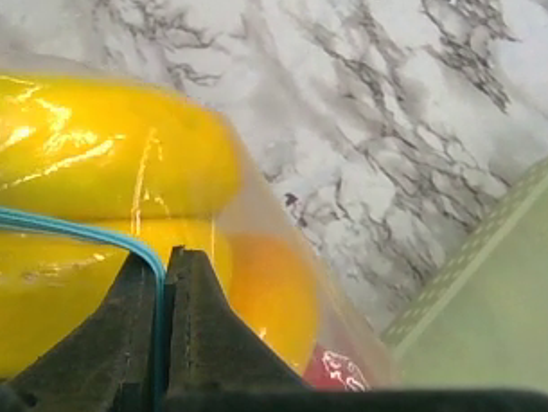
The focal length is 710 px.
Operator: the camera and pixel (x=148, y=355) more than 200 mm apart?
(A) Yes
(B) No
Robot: B
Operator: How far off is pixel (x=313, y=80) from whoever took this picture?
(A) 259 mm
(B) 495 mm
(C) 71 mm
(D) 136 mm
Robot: B
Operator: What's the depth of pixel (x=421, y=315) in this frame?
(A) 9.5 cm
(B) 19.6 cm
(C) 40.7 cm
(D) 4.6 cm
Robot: C
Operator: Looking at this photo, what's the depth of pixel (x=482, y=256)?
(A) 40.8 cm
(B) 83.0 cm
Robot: A
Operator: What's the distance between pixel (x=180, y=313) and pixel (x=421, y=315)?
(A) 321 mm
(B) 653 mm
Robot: A
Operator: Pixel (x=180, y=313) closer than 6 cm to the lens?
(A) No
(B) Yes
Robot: A
